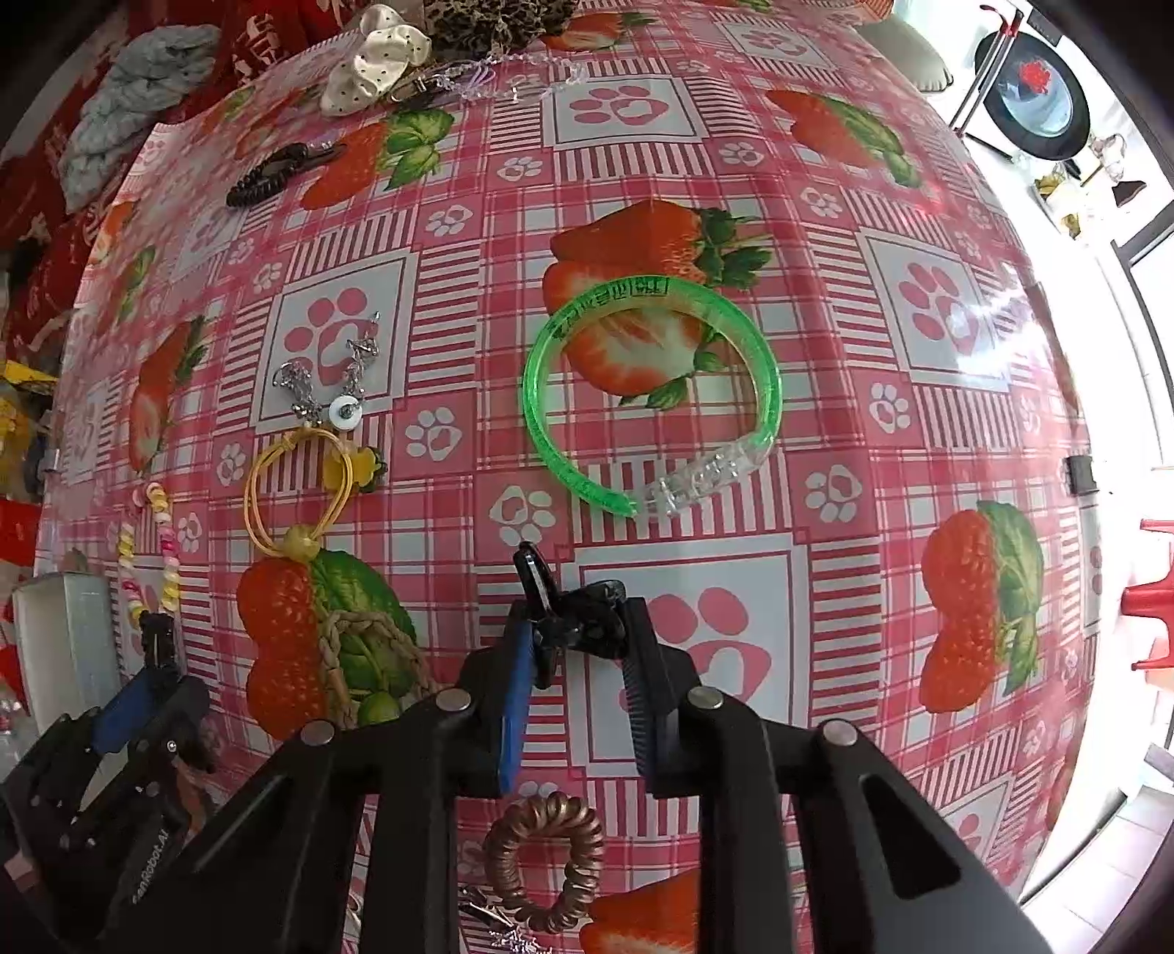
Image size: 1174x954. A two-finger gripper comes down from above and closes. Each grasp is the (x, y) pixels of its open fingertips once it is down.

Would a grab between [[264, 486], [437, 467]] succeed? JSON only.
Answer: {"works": false, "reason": "finger_hits_object"}

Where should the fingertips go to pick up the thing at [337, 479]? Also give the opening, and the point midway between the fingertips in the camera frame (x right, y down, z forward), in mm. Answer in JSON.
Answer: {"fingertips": [[269, 423], [360, 542]], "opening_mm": 67, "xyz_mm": [-94, -8, 140]}

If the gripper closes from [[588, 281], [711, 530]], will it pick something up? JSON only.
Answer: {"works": true}

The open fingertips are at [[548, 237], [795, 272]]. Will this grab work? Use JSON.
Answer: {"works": false, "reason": "misses"}

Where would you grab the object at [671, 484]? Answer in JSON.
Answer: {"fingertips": [[507, 368], [792, 423]]}

